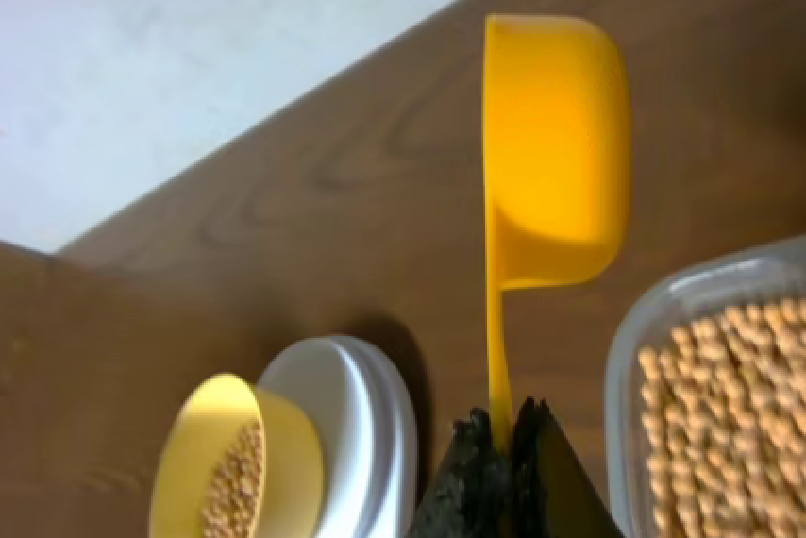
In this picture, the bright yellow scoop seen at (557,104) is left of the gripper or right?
Right
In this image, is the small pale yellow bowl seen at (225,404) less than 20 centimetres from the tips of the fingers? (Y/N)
N
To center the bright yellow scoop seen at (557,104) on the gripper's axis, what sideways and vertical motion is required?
0.5 inches to the right, 1.9 inches up
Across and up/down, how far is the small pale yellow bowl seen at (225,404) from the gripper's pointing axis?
6.3 inches to the left, 6.5 inches down
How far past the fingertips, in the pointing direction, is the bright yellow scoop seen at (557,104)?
1.7 inches
